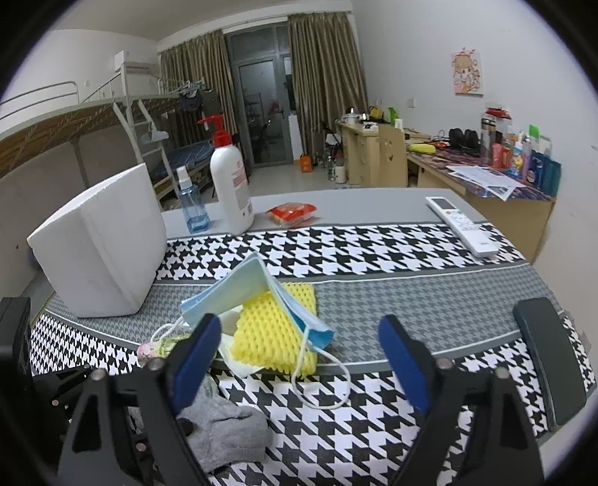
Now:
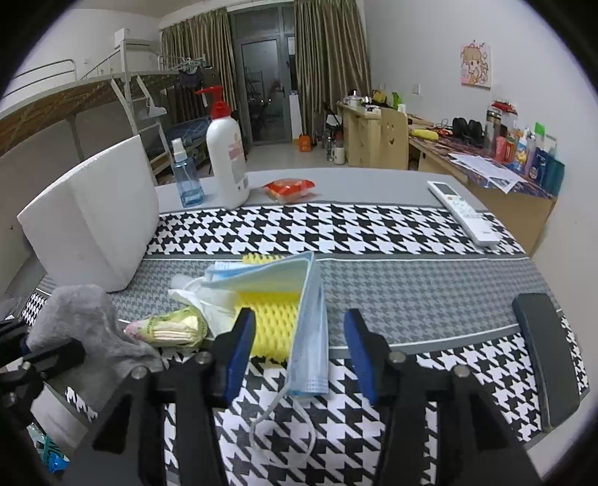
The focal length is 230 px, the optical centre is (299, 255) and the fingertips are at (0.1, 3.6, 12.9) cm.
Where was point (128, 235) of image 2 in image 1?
[138, 261]
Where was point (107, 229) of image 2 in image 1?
[118, 256]
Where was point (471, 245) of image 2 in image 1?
[470, 257]
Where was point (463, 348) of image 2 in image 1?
[465, 358]
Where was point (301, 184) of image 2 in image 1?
[304, 209]
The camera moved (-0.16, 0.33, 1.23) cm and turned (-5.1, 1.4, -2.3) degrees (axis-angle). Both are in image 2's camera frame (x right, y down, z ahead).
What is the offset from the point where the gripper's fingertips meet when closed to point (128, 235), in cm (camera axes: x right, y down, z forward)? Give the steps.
Match in image 1: (138, 261)
Lens distortion: too large to triangulate
Depth: about 24.3 cm
Right of the camera: about -22.7 cm
Down from the camera: about -2.6 cm
Offset = (right, down, depth) - fingertips = (-22.7, -2.6, 24.3) - (0.1, 3.6, 12.9) = (-22.8, -6.2, 11.4) cm
Would the fingertips close on that exact spot? no
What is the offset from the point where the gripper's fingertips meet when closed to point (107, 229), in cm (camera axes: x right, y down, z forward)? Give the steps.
Match in image 1: (118, 256)
Lens distortion: too large to triangulate
Depth: about 19.7 cm
Right of the camera: about -22.4 cm
Down from the camera: about -3.0 cm
Offset = (right, down, depth) - fingertips = (-22.4, -3.0, 19.7) - (0.1, 3.6, 12.9) = (-22.5, -6.6, 6.8) cm
Would the fingertips close on that exact spot? no
